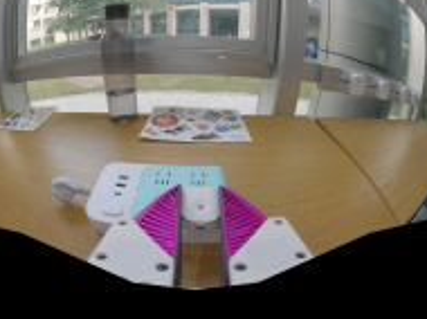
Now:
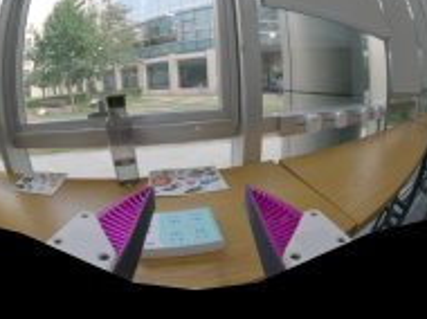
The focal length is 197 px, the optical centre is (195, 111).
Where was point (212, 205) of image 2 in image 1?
[225, 164]
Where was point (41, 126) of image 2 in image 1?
[39, 55]
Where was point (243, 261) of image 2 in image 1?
hidden
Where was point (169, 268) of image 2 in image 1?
hidden
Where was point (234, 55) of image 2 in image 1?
out of view
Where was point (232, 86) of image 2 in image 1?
[270, 14]
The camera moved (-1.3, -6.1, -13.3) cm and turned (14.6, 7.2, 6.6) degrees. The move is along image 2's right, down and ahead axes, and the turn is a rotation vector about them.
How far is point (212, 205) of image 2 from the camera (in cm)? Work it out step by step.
In image 1: (225, 164)
Lens distortion: too large to triangulate
Estimated depth: about 41.5 cm
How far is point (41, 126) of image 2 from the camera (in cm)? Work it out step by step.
In image 1: (39, 55)
Lens distortion: too large to triangulate
Estimated depth: about 56.0 cm
